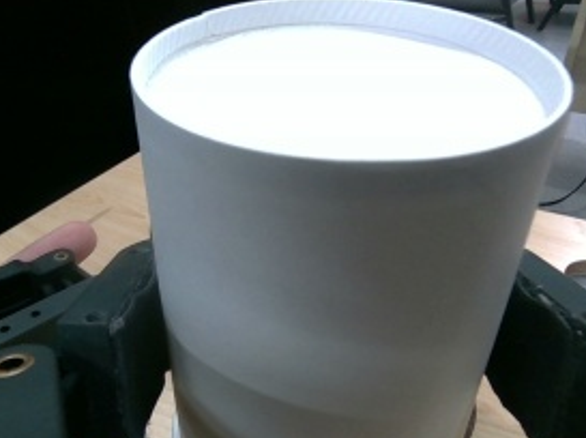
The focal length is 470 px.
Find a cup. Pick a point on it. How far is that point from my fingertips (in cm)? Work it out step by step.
Where the fingertips would meet: at (318, 269), depth ≈ 11.2 cm
Cup: at (344, 200), depth ≈ 4.8 cm
Forward = object depth − fingertip depth = 4.8 − 11.2 = -6.4 cm
Right of the fingertips ≈ -0.2 cm
Down from the fingertips ≈ -1.1 cm
Total distance = √(forward² + right² + down²) = √((-6.4)² + (-0.2)² + (-1.1)²) = 6.5 cm
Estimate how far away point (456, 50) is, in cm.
7.4
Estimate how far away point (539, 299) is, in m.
0.076
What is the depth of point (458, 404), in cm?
7.5
